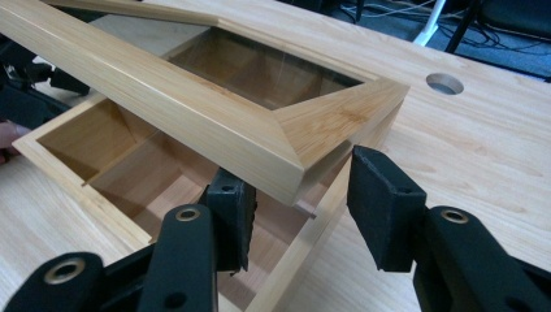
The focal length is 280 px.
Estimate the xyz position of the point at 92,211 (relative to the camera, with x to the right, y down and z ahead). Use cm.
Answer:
(-11.7, 3.5, 18.0)

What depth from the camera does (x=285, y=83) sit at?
310mm

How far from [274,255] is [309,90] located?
0.538 feet

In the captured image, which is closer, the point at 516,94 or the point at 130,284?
the point at 130,284

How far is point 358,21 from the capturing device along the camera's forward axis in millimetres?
1670

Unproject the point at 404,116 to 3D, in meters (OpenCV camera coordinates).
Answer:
(0.160, -0.050, 0.346)

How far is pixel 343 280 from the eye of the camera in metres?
0.224

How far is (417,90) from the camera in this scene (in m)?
0.379

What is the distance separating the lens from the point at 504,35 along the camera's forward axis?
1.648 m

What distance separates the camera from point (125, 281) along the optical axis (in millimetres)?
64

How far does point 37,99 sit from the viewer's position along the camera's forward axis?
249 millimetres

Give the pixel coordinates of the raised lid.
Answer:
[286, 130]

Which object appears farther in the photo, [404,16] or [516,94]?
[404,16]

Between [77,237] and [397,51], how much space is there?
47.7 centimetres

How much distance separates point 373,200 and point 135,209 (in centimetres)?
22.2

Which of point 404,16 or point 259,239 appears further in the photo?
point 404,16

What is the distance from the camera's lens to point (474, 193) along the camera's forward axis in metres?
0.277

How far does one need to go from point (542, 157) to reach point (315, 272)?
28.8 cm
